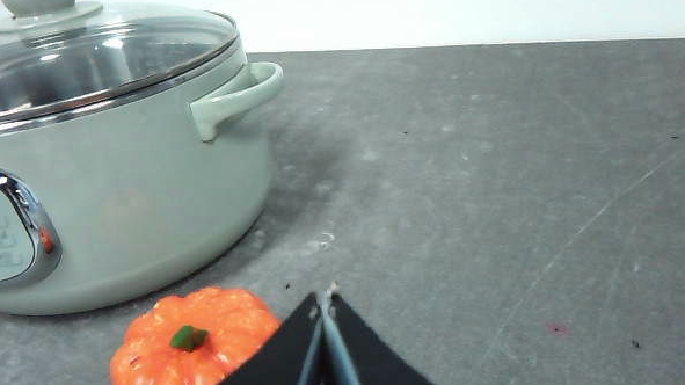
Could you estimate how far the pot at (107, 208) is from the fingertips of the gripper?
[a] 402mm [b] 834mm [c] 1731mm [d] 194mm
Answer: d
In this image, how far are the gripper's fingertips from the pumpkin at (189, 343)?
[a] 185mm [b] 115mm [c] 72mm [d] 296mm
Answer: b
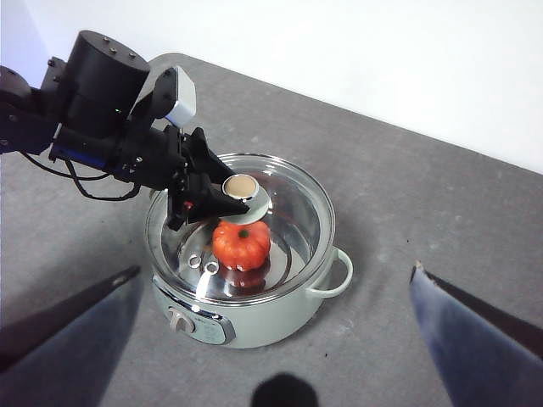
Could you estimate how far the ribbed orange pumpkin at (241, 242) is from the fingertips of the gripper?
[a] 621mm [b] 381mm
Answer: b
